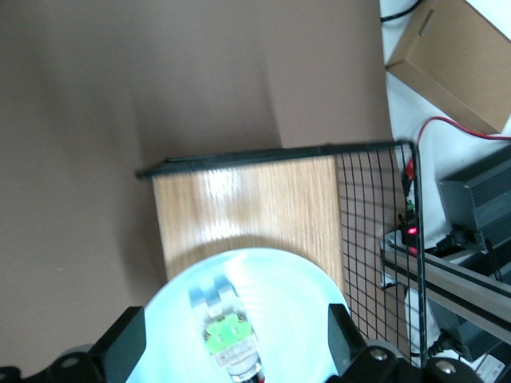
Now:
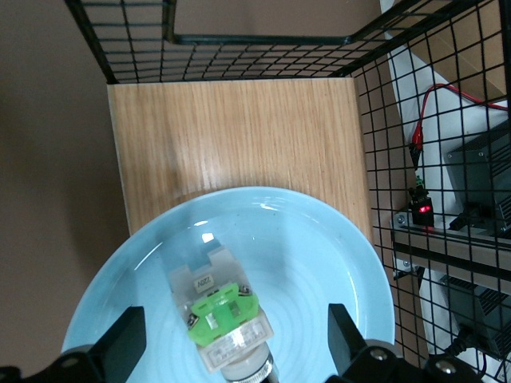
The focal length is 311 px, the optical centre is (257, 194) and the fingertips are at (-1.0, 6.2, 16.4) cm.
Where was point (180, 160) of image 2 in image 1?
[201, 225]
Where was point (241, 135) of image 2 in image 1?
[245, 205]
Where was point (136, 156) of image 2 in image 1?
[172, 223]
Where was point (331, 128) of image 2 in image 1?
[314, 196]
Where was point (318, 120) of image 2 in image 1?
[303, 191]
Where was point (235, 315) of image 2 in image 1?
[235, 335]
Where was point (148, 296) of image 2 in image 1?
[178, 316]
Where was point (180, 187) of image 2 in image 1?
[202, 243]
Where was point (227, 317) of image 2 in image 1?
[229, 336]
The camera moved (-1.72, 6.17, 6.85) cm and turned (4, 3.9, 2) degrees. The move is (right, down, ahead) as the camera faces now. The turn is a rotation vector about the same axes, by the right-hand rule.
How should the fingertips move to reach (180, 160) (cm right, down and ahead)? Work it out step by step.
Match in image 1: (201, 225)
Lens distortion: small
Without the rotation = (201, 225) rotated by (-4, -3.9, -2) degrees = (180, 250)
Disparity in y = 250 - 160 = 90 px
Pixels from centre = 250 - 194 = 56 px
Depth = (focal length · move down - pixels from centre · move ahead) / disparity = (311 · 6.17 - 56 · 6.85) / 90 = (1918.87 - 383.6) / 90 = 1535.27 / 90 = 17.1 cm
Right of the camera = (x - centre x) · depth / focal length = (180 - 257) · 17.1 / 311 = -4.2 cm
Down from the camera = (y - centre y) · depth / focal length = (160 - 194) · 17.1 / 311 = -1.9 cm
From the fingertips = (right, down, depth) - fingertips = (-4.2, -1.9, 17.1) - (-1.0, 6.2, 16.4) = (-3.2, -8.1, 0.7) cm
Would the fingertips close on that exact spot? no
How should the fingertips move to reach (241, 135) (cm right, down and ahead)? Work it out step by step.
Match in image 1: (245, 205)
Lens distortion: small
Without the rotation = (245, 205) rotated by (-4, -3.9, -2) degrees = (224, 228)
Disparity in y = 228 - 135 = 93 px
Pixels from centre = 228 - 194 = 34 px
Depth = (focal length · move down - pixels from centre · move ahead) / disparity = (311 · 6.17 - 34 · 6.85) / 93 = (1918.87 - 232.9) / 93 = 1685.97 / 93 = 18.1 cm
Right of the camera = (x - centre x) · depth / focal length = (241 - 257) · 18.1 / 311 = -0.9 cm
Down from the camera = (y - centre y) · depth / focal length = (135 - 194) · 18.1 / 311 = -3.4 cm
From the fingertips = (right, down, depth) - fingertips = (-0.9, -3.4, 18.1) - (-1.0, 6.2, 16.4) = (0.1, -9.6, 1.7) cm
Would the fingertips close on that exact spot? no
